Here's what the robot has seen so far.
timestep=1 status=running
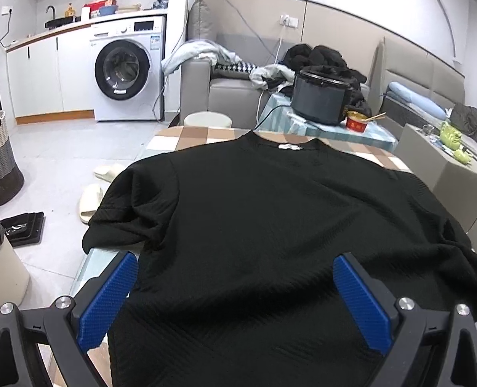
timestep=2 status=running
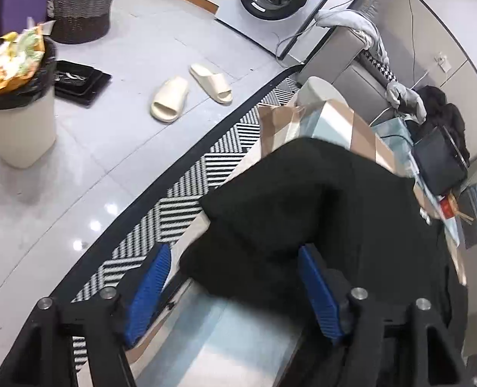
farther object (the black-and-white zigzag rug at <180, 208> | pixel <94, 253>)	black-and-white zigzag rug at <180, 208>
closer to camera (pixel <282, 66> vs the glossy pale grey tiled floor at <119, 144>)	glossy pale grey tiled floor at <119, 144>
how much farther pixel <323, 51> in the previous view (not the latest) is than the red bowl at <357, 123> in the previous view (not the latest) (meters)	0.82
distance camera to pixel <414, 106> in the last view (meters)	1.19
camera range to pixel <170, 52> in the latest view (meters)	1.15
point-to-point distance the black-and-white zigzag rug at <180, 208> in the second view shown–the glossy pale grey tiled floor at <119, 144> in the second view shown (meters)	0.33
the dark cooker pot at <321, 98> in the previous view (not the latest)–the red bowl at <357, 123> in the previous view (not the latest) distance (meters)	0.25
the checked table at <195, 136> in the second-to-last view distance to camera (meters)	0.64
